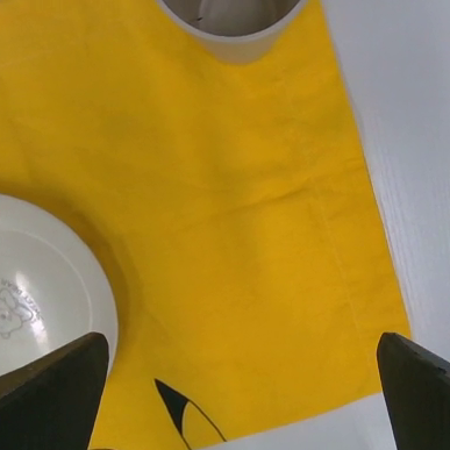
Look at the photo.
### The white cup @ column 229, row 19, relative to the gripper: left side or right side?
Left.

### Is the white cup @ column 229, row 19 still farther away than 410mm along the line the tool tip is pointing? True or false?
False.

